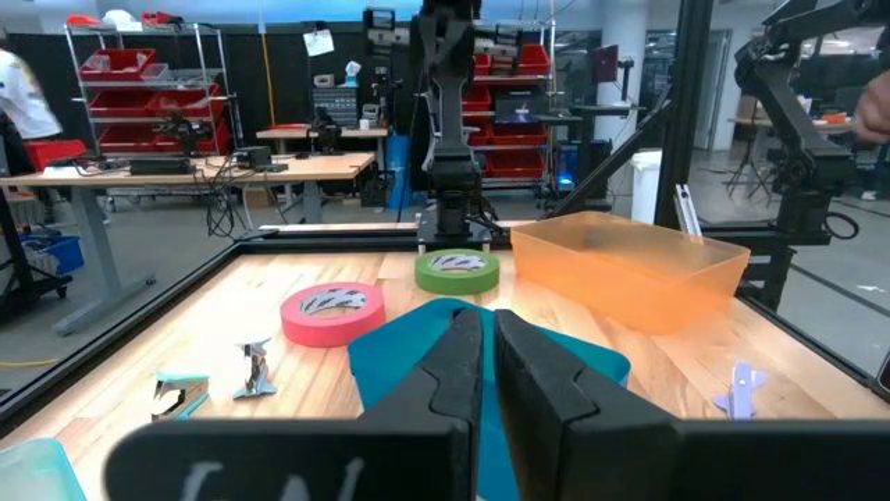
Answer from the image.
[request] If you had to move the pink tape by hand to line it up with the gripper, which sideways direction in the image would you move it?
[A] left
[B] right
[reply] B
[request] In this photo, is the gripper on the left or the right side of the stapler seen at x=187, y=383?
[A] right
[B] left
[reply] A
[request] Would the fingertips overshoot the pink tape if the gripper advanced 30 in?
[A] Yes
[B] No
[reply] A
